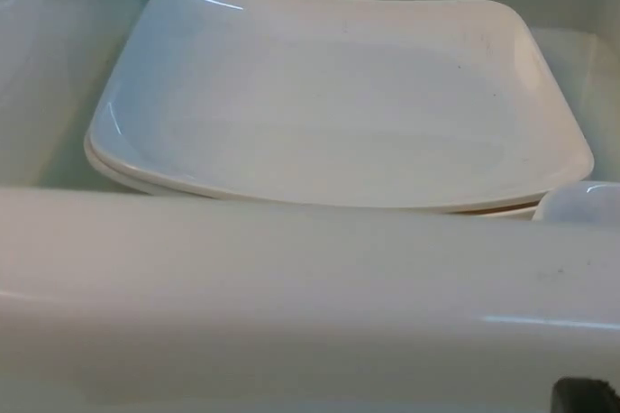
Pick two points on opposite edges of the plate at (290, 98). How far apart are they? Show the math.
Physical size ≈ 22.6 cm
Edge pixels: (108, 82), (571, 114)
Size in the image = sqrt((571 - 108)^2 + (114 - 82)^2) = 464 px
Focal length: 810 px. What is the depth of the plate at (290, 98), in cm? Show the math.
Distance = focal length * physical size / size in the image = 810 * 22.6 / 464 = 39.5 cm
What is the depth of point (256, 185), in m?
0.363
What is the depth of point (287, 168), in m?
0.375
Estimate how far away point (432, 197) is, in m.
0.373
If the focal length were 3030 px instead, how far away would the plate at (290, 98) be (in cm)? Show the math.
Distance = focal length * physical size / size in the image = 3030 * 22.6 / 464 = 147.6 cm
